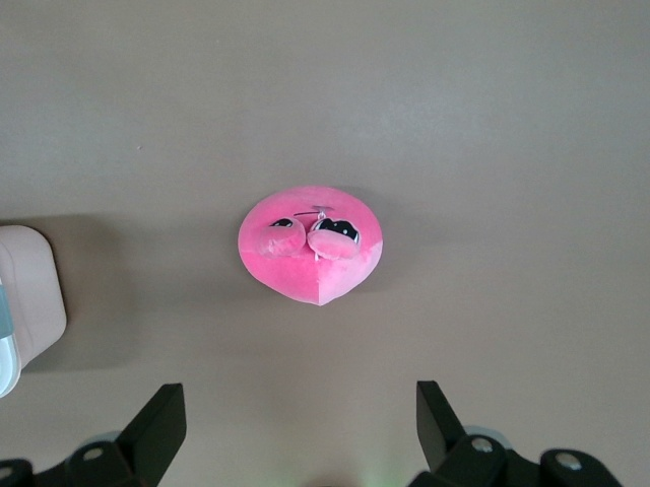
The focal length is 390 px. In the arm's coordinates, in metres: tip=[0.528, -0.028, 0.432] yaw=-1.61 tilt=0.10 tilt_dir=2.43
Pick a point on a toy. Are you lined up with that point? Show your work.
Toy: at (312, 245)
Going straight down, the gripper lands at: (329, 255)
Gap right in the image ~ -0.018 m
Gap up in the image ~ 0.010 m
Image right, in the arm's axes = (cos(yaw), sin(yaw)) = (cos(-1.61), sin(-1.61)) = (-0.039, -0.999)
Image up, in the arm's axes = (-sin(yaw), cos(yaw)) = (0.999, -0.039)
Move = gap right * image right + gap up * image up = -0.018 * (-0.039, -0.999) + 0.010 * (0.999, -0.039) = (0.011, 0.018) m
New position = tip + move = (0.528, -0.028) + (0.011, 0.018) = (0.539, -0.010) m
Distance to move = sqrt(0.011**2 + 0.018**2) = 0.021 m
Lined up (within 0.02 m)? 0.021 >= 0.02, so no
